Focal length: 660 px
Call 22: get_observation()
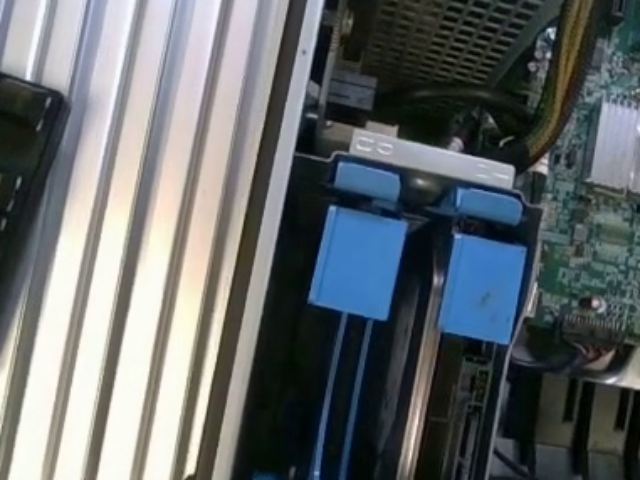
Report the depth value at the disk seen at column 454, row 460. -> 167 mm.
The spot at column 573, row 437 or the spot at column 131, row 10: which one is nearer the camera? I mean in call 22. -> The spot at column 573, row 437.
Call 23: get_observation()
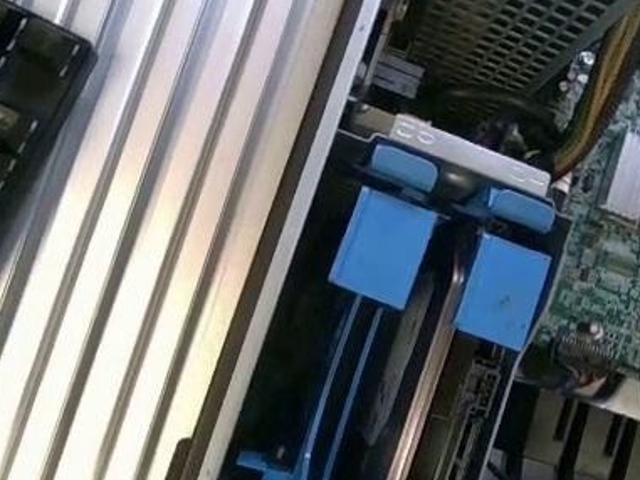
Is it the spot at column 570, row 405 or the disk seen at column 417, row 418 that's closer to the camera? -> The disk seen at column 417, row 418.
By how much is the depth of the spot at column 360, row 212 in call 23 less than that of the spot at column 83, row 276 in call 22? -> 159 mm.
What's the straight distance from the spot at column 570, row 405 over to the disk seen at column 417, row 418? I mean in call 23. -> 87 mm.
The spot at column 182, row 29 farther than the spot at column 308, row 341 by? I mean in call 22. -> 146 mm.
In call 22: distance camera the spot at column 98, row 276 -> 323 mm.
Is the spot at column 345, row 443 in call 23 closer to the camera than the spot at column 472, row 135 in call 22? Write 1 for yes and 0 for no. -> 1
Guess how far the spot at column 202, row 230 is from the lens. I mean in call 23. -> 320 mm.
